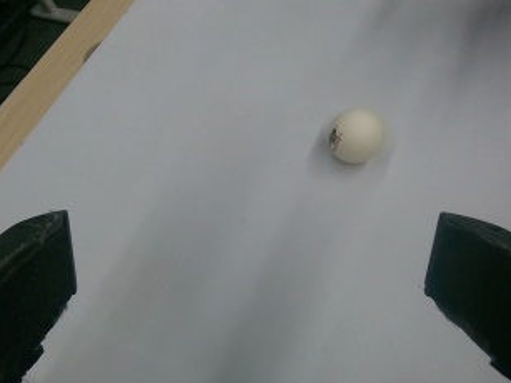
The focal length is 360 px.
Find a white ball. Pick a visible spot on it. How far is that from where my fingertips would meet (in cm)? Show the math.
Where the fingertips would meet: pixel (248, 224), depth ≈ 11.4 cm
White ball: pixel (357, 139), depth ≈ 25.4 cm
Ahead = object depth − fingertip depth = 25.4 − 11.4 = 14.0 cm
Right of the fingertips ≈ 8.8 cm
Down from the fingertips ≈ -5.0 cm
Straight-line distance = √(ahead² + right² + down²) = √(14.0² + 8.8² + (-5.0)²) = 17.3 cm
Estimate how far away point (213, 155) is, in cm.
32.1
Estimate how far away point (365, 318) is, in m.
0.232
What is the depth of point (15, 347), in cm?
6.6
